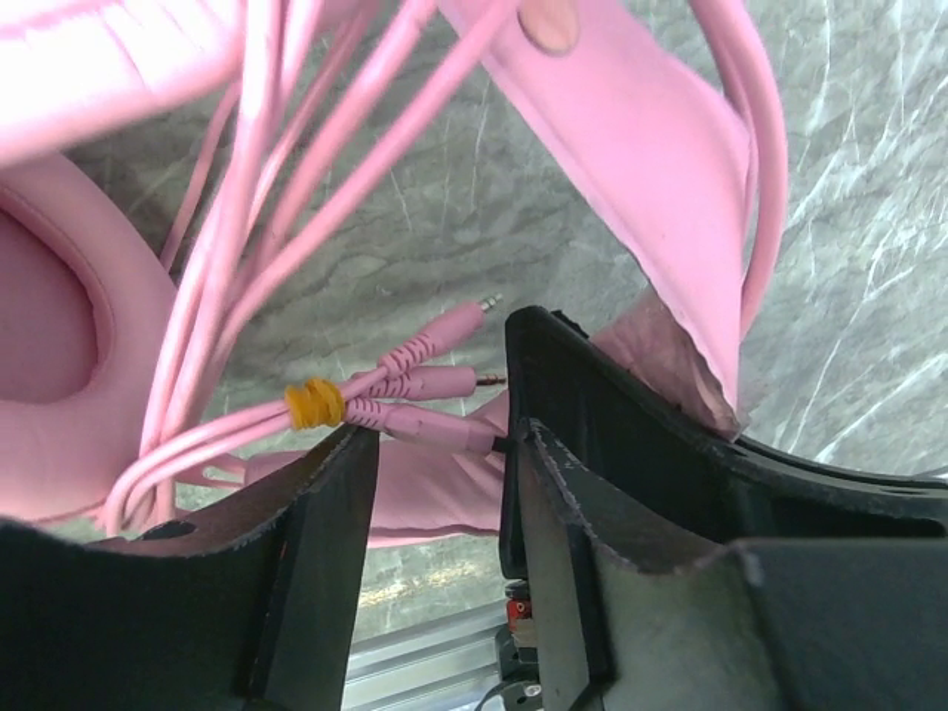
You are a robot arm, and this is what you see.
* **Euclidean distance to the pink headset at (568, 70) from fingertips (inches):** 3.5
